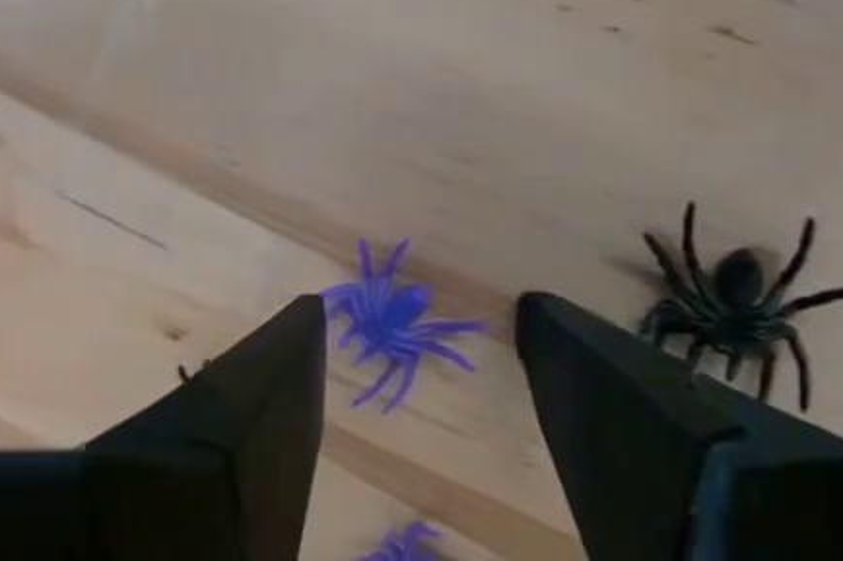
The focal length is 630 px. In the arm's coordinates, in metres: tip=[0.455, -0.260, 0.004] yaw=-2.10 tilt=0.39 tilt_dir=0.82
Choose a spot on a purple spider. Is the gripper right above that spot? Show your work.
Purple spider: pixel (389, 319)
Going straight down, the gripper lands at: (442, 313)
Gap right in the picture: about -0.010 m
Gap up in the picture: about -0.003 m
Picture right, in the arm's axes = (cos(yaw), sin(yaw)) = (cos(-2.10), sin(-2.10)) = (-0.505, -0.863)
Picture up, in the arm's axes = (-sin(yaw), cos(yaw)) = (0.863, -0.505)
Move = gap right * picture right + gap up * picture up = -0.010 * (-0.505, -0.863) + (-0.003) * (0.863, -0.505) = (0.002, 0.010) m
Goal = tip + move = (0.455, -0.260) + (0.002, 0.010) = (0.457, -0.250) m
Distance to move = sqrt(0.002^2 + 0.010^2) = 0.010 m
Lined up (within 0.02 m)? 0.010 < 0.02, so yes
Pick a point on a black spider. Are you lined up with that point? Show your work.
Black spider: pixel (739, 299)
Going straight down, the gripper lands at: (442, 313)
Gap right in the picture: about 0.046 m
Gap up in the picture: about 0.009 m
Picture right, in the arm's axes = (cos(yaw), sin(yaw)) = (cos(-2.10), sin(-2.10)) = (-0.505, -0.863)
Picture up, in the arm's axes = (-sin(yaw), cos(yaw)) = (0.863, -0.505)
Move = gap right * picture right + gap up * picture up = 0.046 * (-0.505, -0.863) + 0.009 * (0.863, -0.505) = (-0.015, -0.044) m
Goal = tip + move = (0.455, -0.260) + (-0.015, -0.044) = (0.440, -0.304) m
Distance to move = sqrt((-0.015)^2 + (-0.044)^2) = 0.046 m
Lined up (within 0.02 m)? 0.046 >= 0.02, so no
